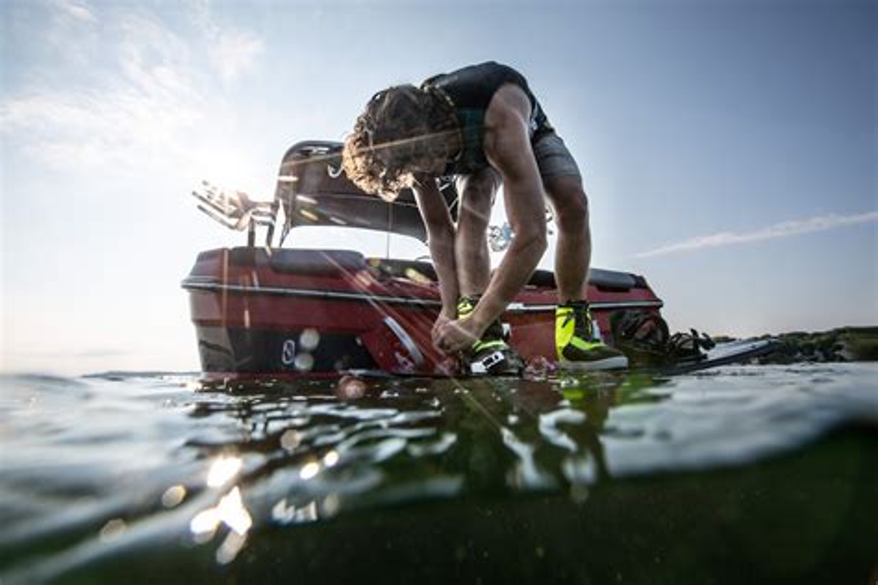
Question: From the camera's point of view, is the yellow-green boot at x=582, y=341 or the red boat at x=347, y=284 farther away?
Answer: The more distant is the red boat.

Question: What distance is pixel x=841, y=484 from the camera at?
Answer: Approximately 2.9 ft.

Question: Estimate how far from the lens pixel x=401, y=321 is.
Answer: 10.7 ft.

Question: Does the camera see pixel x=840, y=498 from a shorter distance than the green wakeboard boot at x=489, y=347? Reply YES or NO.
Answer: YES

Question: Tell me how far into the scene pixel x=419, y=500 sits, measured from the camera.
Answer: Pixel x=419, y=500 sits about 2.7 ft away.

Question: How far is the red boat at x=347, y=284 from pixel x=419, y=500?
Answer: Just about 7.8 ft.

